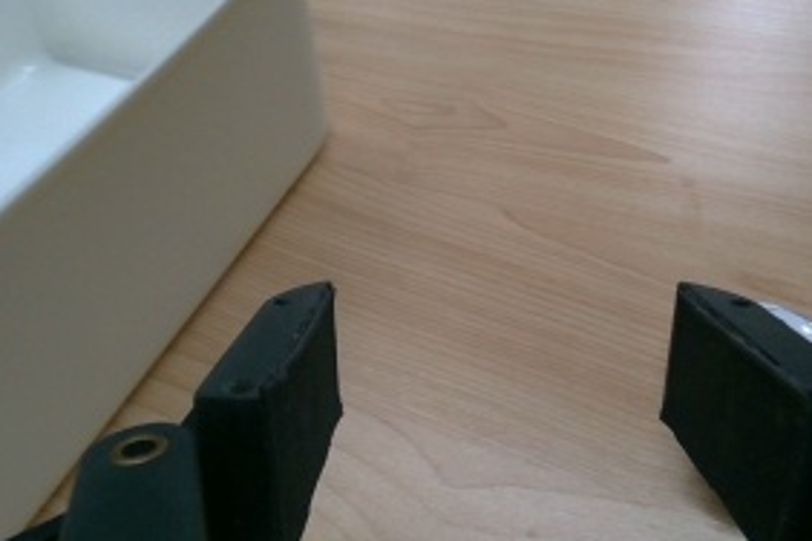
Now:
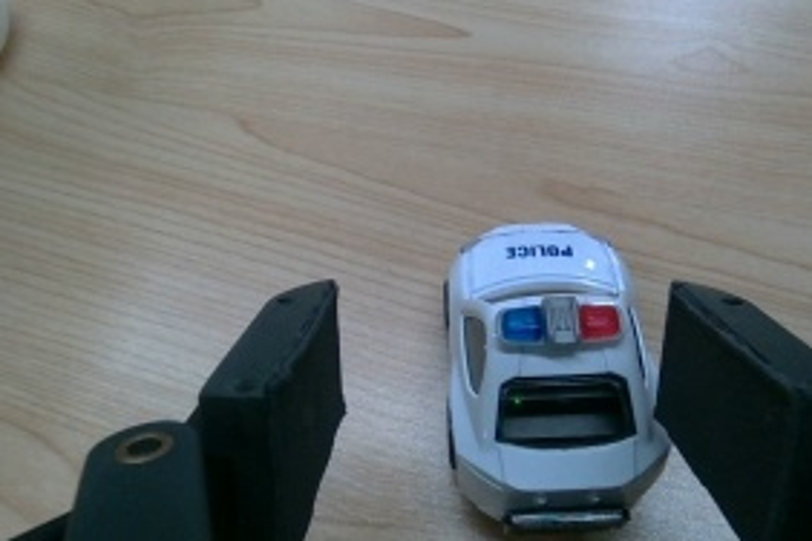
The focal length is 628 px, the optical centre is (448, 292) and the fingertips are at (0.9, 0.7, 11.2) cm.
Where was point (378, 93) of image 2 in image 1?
[606, 198]
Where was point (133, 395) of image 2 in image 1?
[455, 401]
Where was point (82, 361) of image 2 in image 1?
[412, 373]
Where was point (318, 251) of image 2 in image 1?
[577, 310]
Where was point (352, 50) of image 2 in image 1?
[581, 165]
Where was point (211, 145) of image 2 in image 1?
[483, 226]
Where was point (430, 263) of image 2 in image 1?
[659, 324]
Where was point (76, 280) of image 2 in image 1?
[396, 315]
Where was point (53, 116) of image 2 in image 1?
[361, 196]
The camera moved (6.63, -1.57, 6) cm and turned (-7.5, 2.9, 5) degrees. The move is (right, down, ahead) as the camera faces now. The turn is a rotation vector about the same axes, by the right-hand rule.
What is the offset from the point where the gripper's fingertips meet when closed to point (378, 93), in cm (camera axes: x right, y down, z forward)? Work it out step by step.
In image 1: (606, 198)
Lens distortion: small
Corrected for the turn = (606, 198) rotated by (7.5, -2.9, -5) degrees = (564, 101)
Parallax in x = 564 − 378 = 186 px
Pixels from centre = 564 − 448 = 116 px
Depth = (focal length × move right − pixels from centre × move ahead) ÷ parallax = (628 × 6.63 − 116 × 6) ÷ 186 = (4163.64 − 696) ÷ 186 = 3467.64 ÷ 186 = 18.6 cm
Right of the camera = (x − centre x) × depth ÷ focal length = (378 − 448) × 18.6 ÷ 628 = -2.1 cm
Down from the camera = (y − centre y) × depth ÷ focal length = (93 − 292) × 18.6 ÷ 628 = -5.9 cm
Offset = (right, down, depth) − fingertips = (-2.1, -5.9, 18.6) − (0.9, 0.7, 11.2) = (-3.0, -6.6, 7.4) cm
Would the fingertips close on that exact spot? no
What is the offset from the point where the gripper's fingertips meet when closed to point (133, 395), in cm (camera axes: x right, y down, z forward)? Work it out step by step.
In image 1: (455, 401)
Lens distortion: small
Corrected for the turn = (455, 401) rotated by (7.5, -2.9, -5) degrees = (429, 318)
Parallax in x = 429 − 133 = 296 px
Pixels from centre = 429 − 448 = -19 px
Depth = (focal length × move right − pixels from centre × move ahead) ÷ parallax = (628 × 6.63 − (-19) × 6) ÷ 296 = (4163.64 − (-114)) ÷ 296 = 4277.64 ÷ 296 = 14.5 cm
Right of the camera = (x − centre x) × depth ÷ focal length = (133 − 448) × 14.5 ÷ 628 = -7.3 cm
Down from the camera = (y − centre y) × depth ÷ focal length = (395 − 292) × 14.5 ÷ 628 = 2.4 cm
Offset = (right, down, depth) − fingertips = (-7.3, 2.4, 14.5) − (0.9, 0.7, 11.2) = (-8.2, 1.7, 3.3) cm
Would the fingertips close on that exact spot? no
